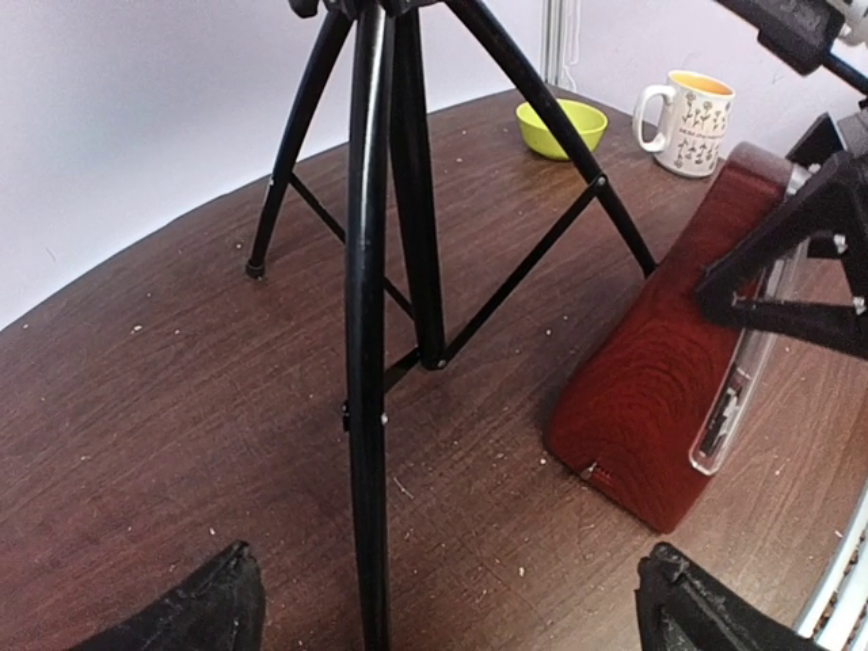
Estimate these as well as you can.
the tripod leg @ 335,27 left or right of hand: left
tool tip to the tripod leg @ 335,27 along axis: 5.7 inches
the tripod leg @ 335,27 up/down offset (gripper frame): 5.7 inches up
